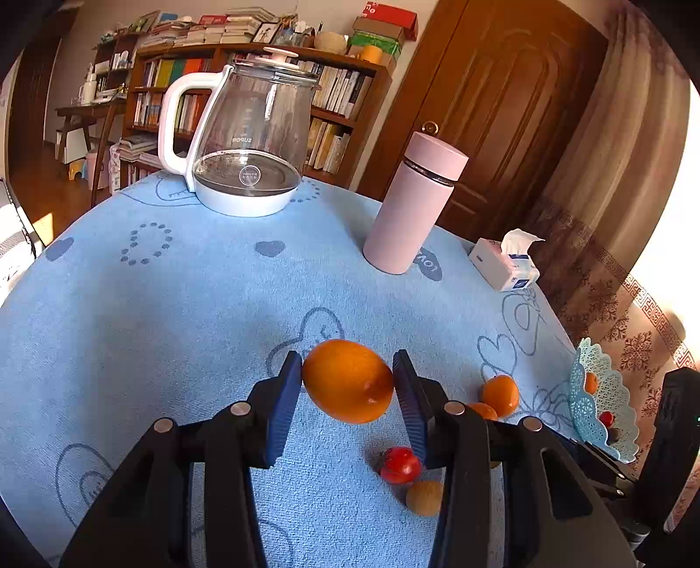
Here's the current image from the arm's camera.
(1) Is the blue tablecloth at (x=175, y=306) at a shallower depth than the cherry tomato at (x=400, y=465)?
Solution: No.
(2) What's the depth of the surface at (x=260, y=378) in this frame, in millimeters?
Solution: 169 millimeters.
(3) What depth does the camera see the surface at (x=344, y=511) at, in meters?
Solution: 0.120 meters.
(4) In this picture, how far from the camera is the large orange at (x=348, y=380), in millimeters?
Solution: 106 millimeters.
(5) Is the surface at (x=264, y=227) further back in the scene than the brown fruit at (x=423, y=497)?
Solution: Yes.
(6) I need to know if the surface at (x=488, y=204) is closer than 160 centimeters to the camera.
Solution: Yes.
